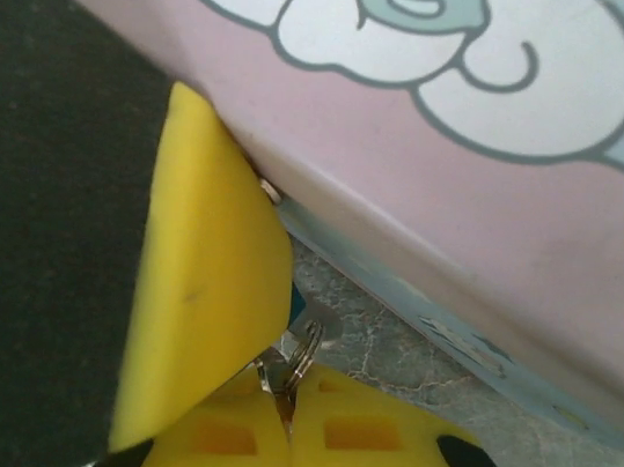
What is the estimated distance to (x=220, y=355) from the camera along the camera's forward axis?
0.054 m

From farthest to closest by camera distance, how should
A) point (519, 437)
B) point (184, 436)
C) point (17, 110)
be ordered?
point (519, 437)
point (184, 436)
point (17, 110)

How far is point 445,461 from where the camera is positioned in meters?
0.060

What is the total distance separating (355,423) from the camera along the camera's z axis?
7.3cm

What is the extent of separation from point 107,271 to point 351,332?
0.312 ft

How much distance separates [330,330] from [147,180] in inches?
3.68

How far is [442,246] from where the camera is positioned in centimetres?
4.1

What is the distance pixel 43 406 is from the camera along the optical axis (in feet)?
0.121

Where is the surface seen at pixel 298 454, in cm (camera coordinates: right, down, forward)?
(-0.2, 3.0, 6.2)

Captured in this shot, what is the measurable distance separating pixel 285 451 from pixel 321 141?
4.3cm

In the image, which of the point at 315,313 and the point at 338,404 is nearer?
the point at 338,404

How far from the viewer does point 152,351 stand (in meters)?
0.042

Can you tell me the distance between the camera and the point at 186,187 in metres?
0.045

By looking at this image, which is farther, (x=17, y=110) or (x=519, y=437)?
(x=519, y=437)

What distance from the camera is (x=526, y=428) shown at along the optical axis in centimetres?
12.1

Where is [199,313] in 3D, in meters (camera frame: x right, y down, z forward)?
(-0.012, 0.008, 0.048)

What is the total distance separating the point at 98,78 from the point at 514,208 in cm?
3.9
